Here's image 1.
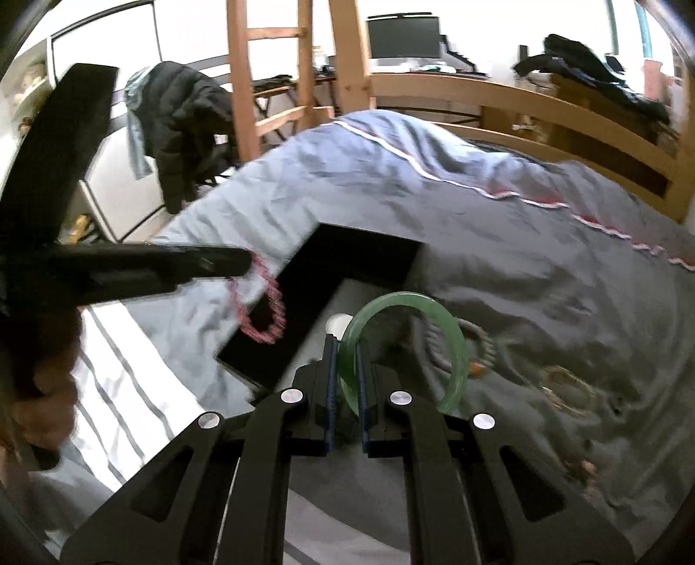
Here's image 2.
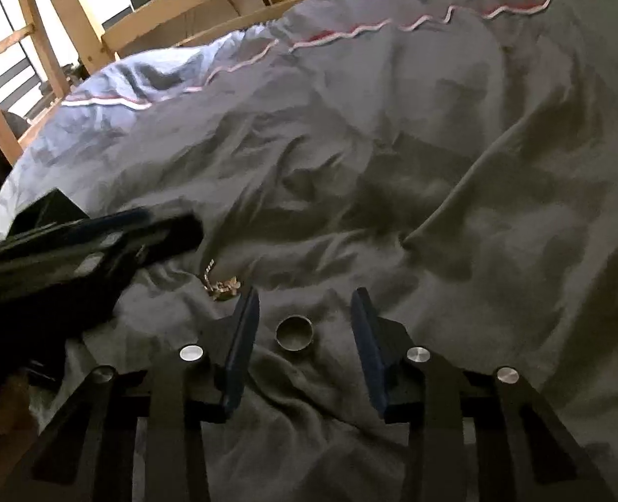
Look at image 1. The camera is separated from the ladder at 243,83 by 45.7 cm.
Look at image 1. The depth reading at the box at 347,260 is 28.8 cm.
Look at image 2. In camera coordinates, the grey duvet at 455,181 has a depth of 15.8 cm.
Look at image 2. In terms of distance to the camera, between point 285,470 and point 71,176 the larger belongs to point 71,176.
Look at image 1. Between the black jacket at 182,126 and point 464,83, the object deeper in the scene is the black jacket at 182,126.
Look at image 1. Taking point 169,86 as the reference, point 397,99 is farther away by 78.5 cm.
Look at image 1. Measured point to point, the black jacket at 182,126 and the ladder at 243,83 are 73.8 cm apart.
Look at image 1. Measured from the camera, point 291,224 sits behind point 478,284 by 9.1 cm.
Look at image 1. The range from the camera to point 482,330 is 23.7 cm.
